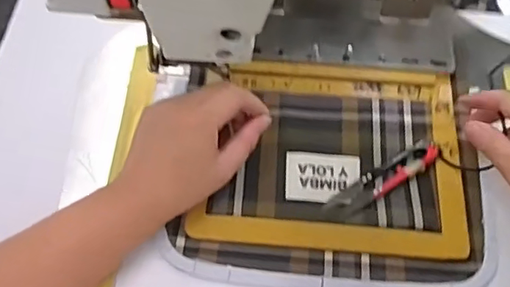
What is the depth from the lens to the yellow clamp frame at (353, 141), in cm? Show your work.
Edge pixels: (184, 215), (469, 239)
Real size across the line of sight ≈ 23.3 cm
Size in the image = sqrt((469 - 184)^2 + (239 - 215)^2) = 286 px
Focal length ≈ 530 px
Depth = focal length * real size / size in the image = 530 * 23.3 / 286 = 43.2 cm
